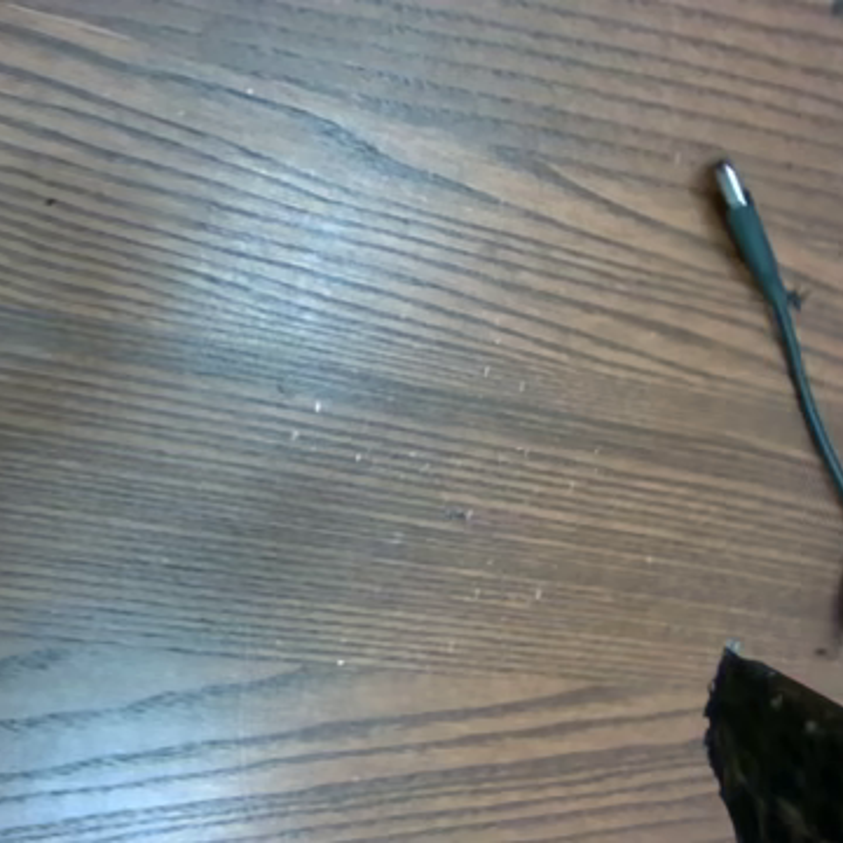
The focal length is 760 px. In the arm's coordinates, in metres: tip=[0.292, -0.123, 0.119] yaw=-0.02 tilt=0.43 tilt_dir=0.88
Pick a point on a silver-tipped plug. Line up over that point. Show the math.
Silver-tipped plug: pixel (729, 179)
Where the gripper would land: (227, 485)
Offset right in the picture ≈ 0.158 m
Offset up in the picture ≈ 0.094 m
Picture right, in the arm's axes = (cos(yaw), sin(yaw)) = (cos(-0.02), sin(-0.02)) = (1.000, -0.020)
Picture up, in the arm's axes = (-sin(yaw), cos(yaw)) = (0.020, 1.000)
Move = offset right × picture right + offset up × picture up = 0.158 × (1.000, -0.020) + 0.094 × (0.020, 1.000) = (0.160, 0.091) m
Goal = tip + move = (0.292, -0.123) + (0.160, 0.091) = (0.452, -0.032) m
Length of the move = √(0.160² + 0.091²) = 0.184 m
Lined up before the move (within 0.02 m)? 0.184 ≥ 0.02, so no
